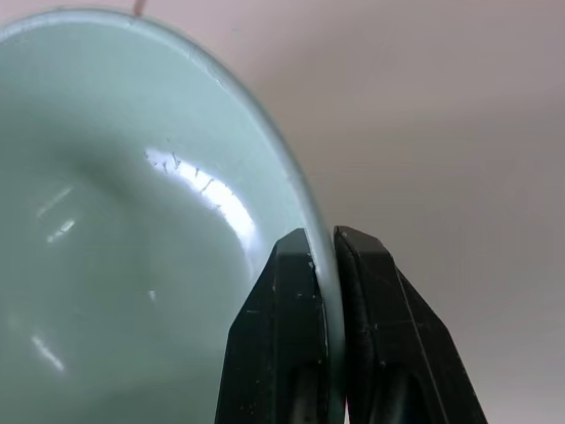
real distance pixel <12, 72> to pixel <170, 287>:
7.5 centimetres.
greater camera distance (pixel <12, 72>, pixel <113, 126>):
Pixel <113, 126>.
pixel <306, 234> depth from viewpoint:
7.6 centimetres.
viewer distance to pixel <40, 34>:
8.7 centimetres.
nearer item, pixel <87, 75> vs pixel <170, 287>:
Pixel <87, 75>.
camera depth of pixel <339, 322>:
6.9 centimetres.
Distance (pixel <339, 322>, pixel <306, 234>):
1.7 centimetres.
